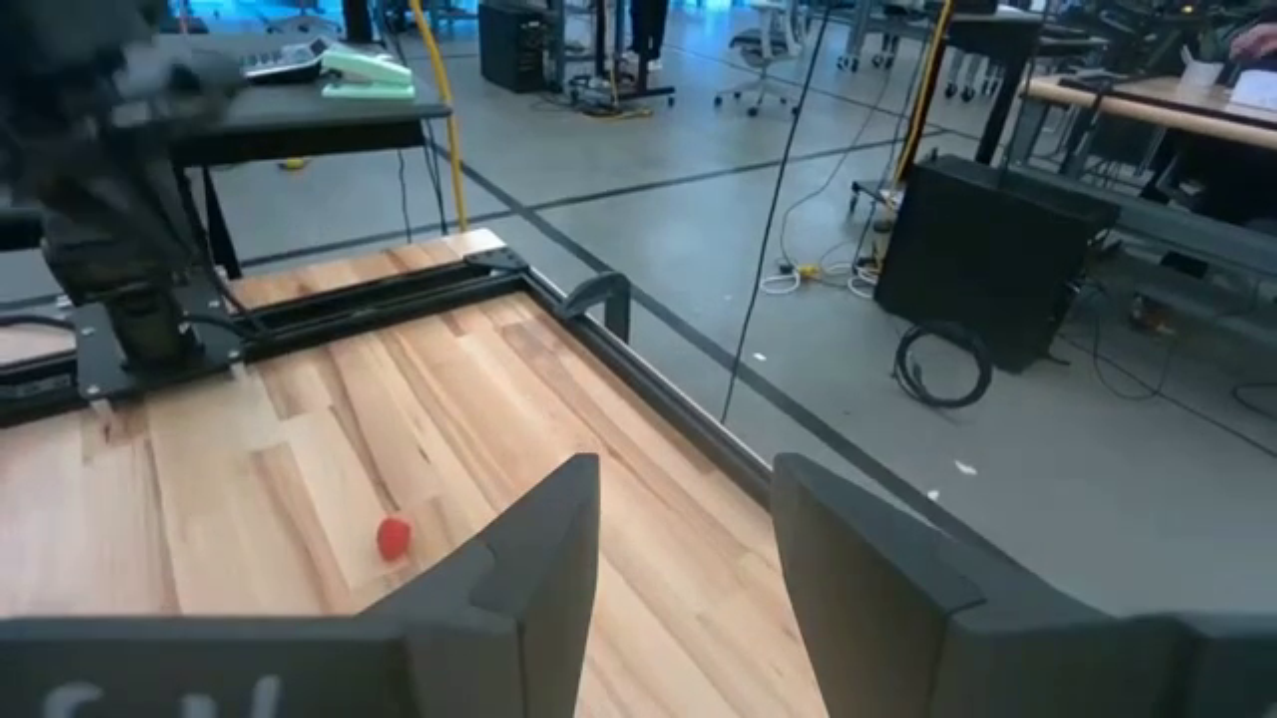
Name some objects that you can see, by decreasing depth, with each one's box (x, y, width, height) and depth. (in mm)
- white office chair: [714, 0, 94, 118], 5264 mm
- black computer tower: [479, 2, 68, 92], 4892 mm
- white cup: [1179, 60, 44, 28], 2180 mm
- black computer tower: [876, 156, 241, 215], 2104 mm
- coiled black cable: [892, 321, 102, 88], 2087 mm
- wooden desk: [1028, 76, 249, 74], 1933 mm
- wooden desk: [0, 231, 824, 487], 508 mm
- red strawberry: [377, 517, 34, 45], 450 mm

